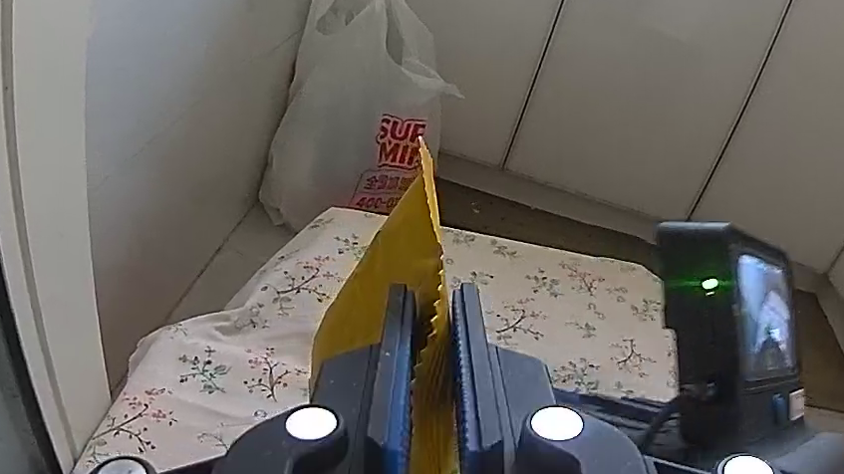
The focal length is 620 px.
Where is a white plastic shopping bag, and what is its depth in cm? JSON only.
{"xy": [365, 92], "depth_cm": 94.6}
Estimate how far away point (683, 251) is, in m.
0.201
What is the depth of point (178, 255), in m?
0.748
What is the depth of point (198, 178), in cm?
75.2
